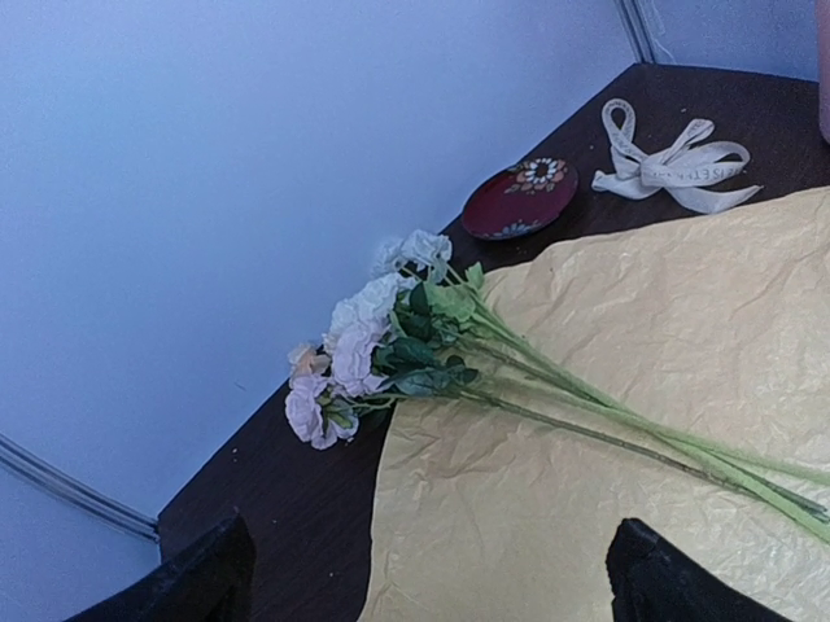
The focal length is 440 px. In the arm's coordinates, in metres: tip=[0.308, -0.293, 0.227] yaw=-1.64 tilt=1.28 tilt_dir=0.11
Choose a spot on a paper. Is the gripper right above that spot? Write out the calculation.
Paper: at (695, 318)
Where the gripper would land: (597, 619)
Error right in the image ≈ 0.131 m
Error up in the image ≈ 0.197 m
Image right, in the arm's axes = (cos(yaw), sin(yaw)) = (cos(-1.64), sin(-1.64)) = (-0.069, -0.998)
Image up, in the arm's axes = (-sin(yaw), cos(yaw)) = (0.998, -0.069)
Move = error right * image right + error up * image up = 0.131 * (-0.069, -0.998) + 0.197 * (0.998, -0.069) = (0.188, -0.144) m
New position = tip + move = (0.308, -0.293) + (0.188, -0.144) = (0.496, -0.437) m
Distance to move = sqrt(0.188^2 + (-0.144)^2) = 0.237 m
Lined up (within 0.02 m)? 0.237 >= 0.02, so no
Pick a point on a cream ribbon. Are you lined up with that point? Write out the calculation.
Cream ribbon: at (678, 169)
Where the gripper would land: (597, 619)
Error right in the image ≈ 0.196 m
Error up in the image ≈ 0.353 m
Image right, in the arm's axes = (cos(yaw), sin(yaw)) = (cos(-1.64), sin(-1.64)) = (-0.069, -0.998)
Image up, in the arm's axes = (-sin(yaw), cos(yaw)) = (0.998, -0.069)
Move = error right * image right + error up * image up = 0.196 * (-0.069, -0.998) + 0.353 * (0.998, -0.069) = (0.339, -0.220) m
New position = tip + move = (0.308, -0.293) + (0.339, -0.220) = (0.647, -0.513) m
Distance to move = sqrt(0.339^2 + (-0.220)^2) = 0.404 m
Lined up (within 0.02 m)? 0.404 >= 0.02, so no
